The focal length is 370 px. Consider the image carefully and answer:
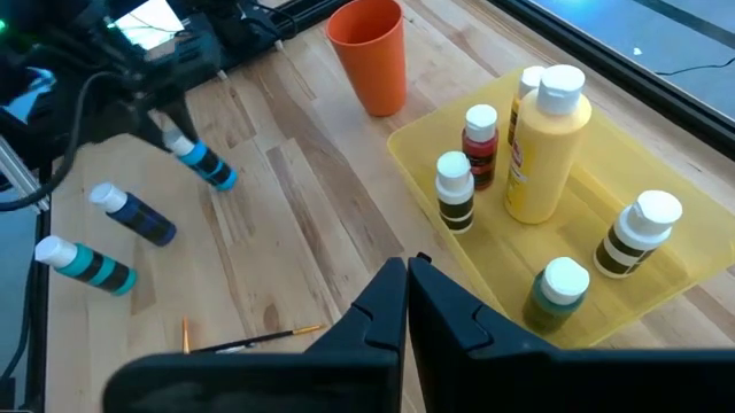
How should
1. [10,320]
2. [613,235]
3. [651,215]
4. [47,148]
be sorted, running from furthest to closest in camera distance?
1. [47,148]
2. [10,320]
3. [613,235]
4. [651,215]

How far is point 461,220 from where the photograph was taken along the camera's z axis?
1.176 ft

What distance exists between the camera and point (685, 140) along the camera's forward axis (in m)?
0.384

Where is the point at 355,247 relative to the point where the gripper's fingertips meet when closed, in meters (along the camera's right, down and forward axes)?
(-0.031, 0.026, 0.291)

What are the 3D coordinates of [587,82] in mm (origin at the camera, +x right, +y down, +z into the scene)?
(259, -151, 450)

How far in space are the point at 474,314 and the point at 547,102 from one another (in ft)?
0.756

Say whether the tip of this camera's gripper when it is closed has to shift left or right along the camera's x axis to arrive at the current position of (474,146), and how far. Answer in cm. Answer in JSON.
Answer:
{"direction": "right", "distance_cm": 8.2}

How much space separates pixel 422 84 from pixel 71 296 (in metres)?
0.518

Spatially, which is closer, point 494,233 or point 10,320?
point 494,233

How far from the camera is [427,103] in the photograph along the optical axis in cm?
48.8

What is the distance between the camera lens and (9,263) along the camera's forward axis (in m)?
0.499

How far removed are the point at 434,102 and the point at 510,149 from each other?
123 millimetres

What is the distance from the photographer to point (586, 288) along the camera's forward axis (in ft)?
0.773

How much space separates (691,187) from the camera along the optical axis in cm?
29.1

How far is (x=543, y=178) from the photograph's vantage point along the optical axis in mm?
306

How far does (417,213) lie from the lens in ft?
1.330

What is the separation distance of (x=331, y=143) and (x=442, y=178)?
0.217m

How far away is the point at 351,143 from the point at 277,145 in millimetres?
108

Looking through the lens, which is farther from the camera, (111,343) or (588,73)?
(588,73)

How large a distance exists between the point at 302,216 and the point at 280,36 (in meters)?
0.357

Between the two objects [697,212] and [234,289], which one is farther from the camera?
[234,289]

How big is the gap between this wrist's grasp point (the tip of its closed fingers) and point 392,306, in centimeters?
3.8

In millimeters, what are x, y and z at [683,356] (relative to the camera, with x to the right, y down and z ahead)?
(29, 14, 35)

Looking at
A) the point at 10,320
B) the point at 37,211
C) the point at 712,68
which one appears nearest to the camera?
the point at 10,320

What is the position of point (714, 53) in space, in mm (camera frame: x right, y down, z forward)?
(1377, -619, 1496)

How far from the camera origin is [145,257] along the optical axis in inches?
17.87

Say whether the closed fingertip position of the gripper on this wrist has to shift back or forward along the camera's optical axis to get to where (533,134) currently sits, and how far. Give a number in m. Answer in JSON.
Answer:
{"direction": "forward", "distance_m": 0.161}
